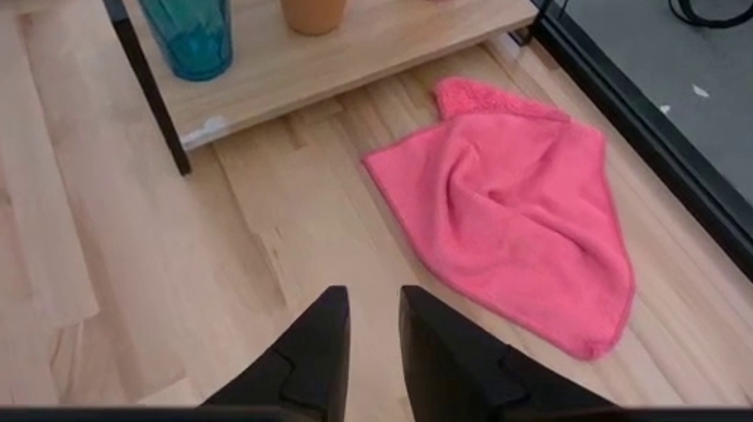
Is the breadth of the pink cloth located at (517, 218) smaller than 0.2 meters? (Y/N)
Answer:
N
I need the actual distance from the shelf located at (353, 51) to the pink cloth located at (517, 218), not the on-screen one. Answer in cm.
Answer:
about 22.3 centimeters
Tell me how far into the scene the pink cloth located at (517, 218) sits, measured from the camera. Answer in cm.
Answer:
about 43.0 centimeters
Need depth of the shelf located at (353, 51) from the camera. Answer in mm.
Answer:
about 478 millimeters
